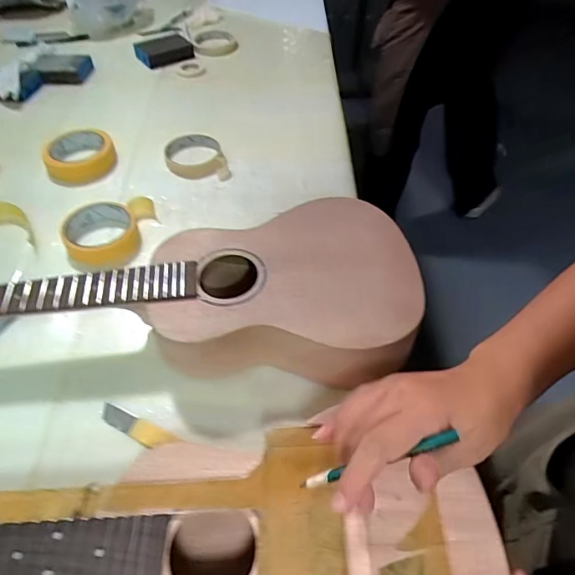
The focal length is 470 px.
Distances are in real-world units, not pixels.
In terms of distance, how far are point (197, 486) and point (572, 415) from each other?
12.68 inches

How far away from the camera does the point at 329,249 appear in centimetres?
50.4

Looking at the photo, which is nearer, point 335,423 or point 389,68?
point 335,423

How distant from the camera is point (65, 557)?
1.027 ft

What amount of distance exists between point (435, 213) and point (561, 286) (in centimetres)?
132.8

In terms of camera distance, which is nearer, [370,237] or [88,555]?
[88,555]

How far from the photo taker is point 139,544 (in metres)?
0.316

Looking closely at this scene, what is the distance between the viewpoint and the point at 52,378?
475mm

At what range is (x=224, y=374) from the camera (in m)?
0.469

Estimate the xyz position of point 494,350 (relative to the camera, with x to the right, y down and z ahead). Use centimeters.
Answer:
(14.3, 4.4, 32.9)

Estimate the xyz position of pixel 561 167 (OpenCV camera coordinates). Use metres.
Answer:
(0.909, -0.398, 1.576)

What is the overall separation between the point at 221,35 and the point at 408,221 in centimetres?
86.2

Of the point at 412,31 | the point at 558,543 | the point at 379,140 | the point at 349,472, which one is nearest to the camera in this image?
the point at 349,472

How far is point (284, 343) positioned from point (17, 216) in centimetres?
41.3

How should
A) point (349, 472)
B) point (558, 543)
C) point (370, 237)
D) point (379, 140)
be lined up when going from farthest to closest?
point (379, 140), point (370, 237), point (558, 543), point (349, 472)

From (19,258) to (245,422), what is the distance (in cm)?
36.7

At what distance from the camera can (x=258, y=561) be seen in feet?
1.012

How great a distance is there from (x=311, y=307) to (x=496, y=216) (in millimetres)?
1447

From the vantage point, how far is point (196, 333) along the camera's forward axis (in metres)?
0.430

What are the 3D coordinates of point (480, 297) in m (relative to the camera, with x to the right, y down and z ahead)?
(0.652, 0.035, 1.599)

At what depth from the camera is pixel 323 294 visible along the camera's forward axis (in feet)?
1.501

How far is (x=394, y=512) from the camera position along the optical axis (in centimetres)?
32.3

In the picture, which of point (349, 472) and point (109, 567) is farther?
point (109, 567)
